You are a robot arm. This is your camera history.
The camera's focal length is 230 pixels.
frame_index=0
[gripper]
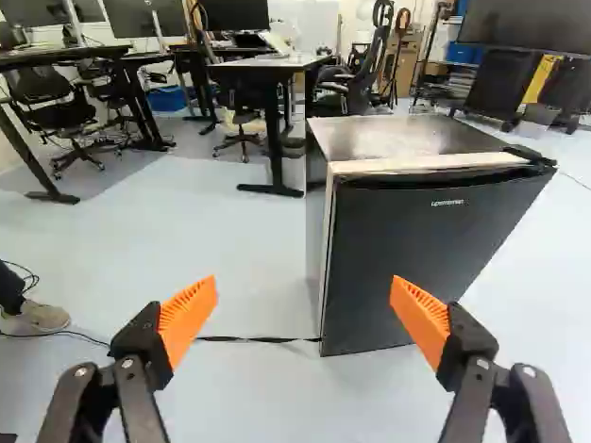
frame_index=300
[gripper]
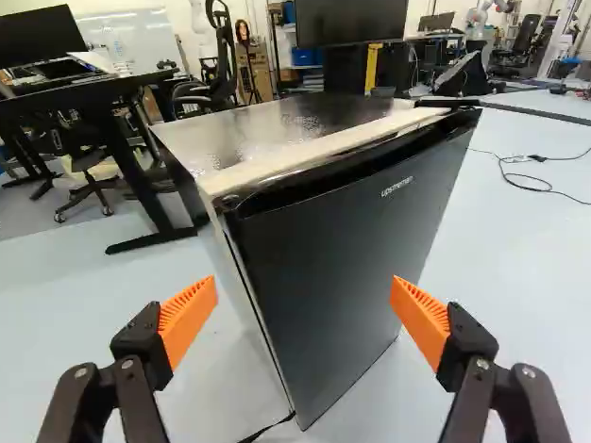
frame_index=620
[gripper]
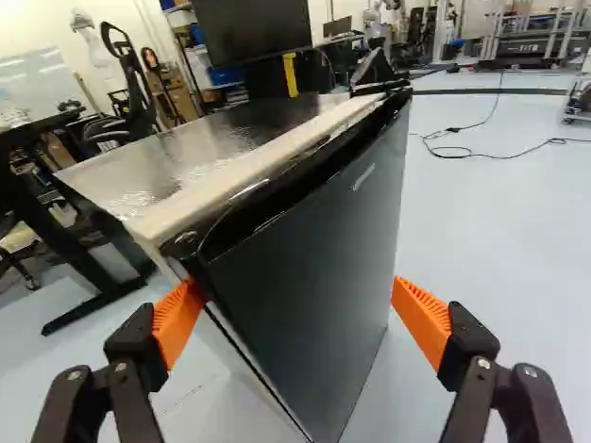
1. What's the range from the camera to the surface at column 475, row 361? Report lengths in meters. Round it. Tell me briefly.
About 0.10 m.
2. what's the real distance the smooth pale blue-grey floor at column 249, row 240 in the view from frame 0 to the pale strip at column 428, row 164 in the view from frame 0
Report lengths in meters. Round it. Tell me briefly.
I get 1.17 m.
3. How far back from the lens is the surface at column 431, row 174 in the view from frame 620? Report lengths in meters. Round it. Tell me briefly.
Around 1.67 m.
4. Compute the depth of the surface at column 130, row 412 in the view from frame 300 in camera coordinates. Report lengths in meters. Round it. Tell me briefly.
I'd say 0.08 m.
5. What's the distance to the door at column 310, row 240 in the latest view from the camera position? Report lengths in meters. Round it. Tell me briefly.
Around 0.24 m.
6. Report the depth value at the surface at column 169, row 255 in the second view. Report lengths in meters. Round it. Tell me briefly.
Approximately 1.35 m.
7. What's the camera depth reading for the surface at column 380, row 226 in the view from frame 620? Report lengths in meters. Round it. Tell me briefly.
Approximately 0.41 m.
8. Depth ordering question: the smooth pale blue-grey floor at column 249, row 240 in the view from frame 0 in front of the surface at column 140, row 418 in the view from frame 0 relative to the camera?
no
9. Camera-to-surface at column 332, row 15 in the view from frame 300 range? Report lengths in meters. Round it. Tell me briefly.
It's roughly 3.39 m from the lens.
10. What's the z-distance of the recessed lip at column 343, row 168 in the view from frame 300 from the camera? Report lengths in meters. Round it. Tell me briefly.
About 0.26 m from the camera.
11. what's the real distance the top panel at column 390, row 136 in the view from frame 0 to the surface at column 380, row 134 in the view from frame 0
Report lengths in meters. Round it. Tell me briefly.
Somewhere around 0.03 m.
